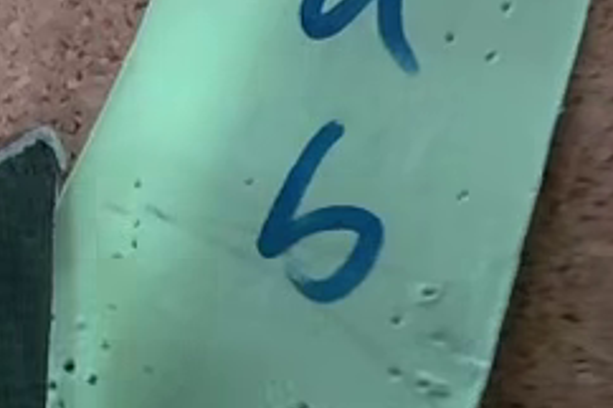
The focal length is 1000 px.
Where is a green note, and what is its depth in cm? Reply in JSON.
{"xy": [295, 383], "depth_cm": 10.6}
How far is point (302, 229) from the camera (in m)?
0.11
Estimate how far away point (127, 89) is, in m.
0.12
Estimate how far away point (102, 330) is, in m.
0.11
